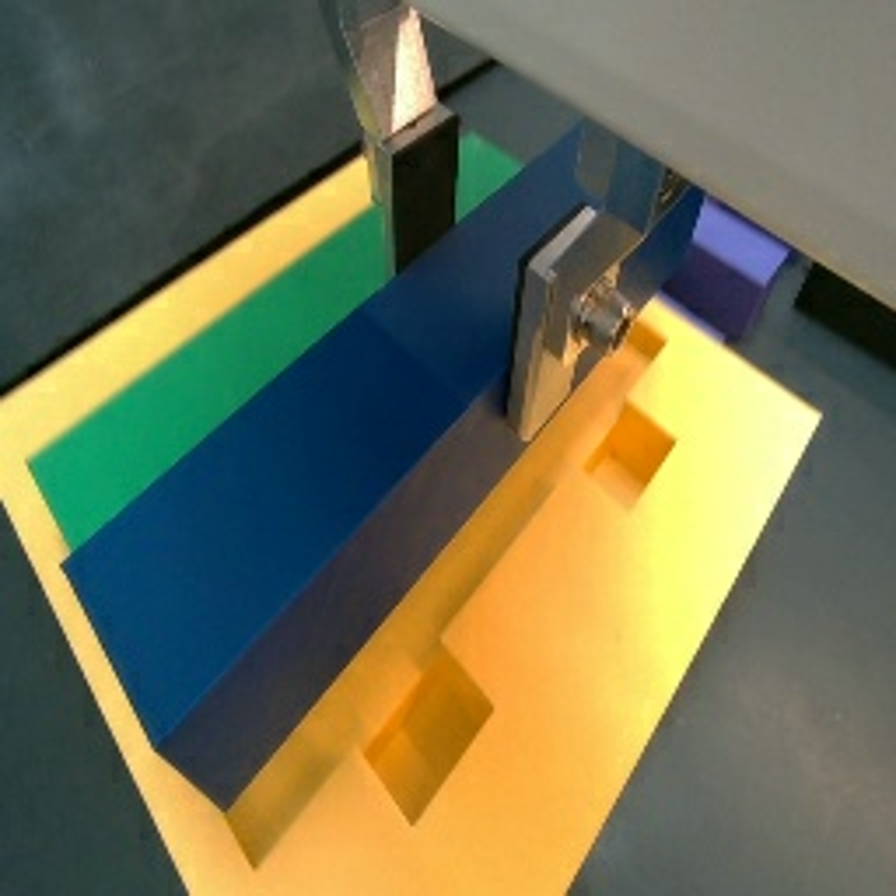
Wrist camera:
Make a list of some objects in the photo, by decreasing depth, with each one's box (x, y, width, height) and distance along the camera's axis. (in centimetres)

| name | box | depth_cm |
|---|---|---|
| purple block | [665, 200, 126, 140] | 29.1 |
| green block | [28, 136, 490, 414] | 16.2 |
| yellow tray | [0, 164, 819, 732] | 15.4 |

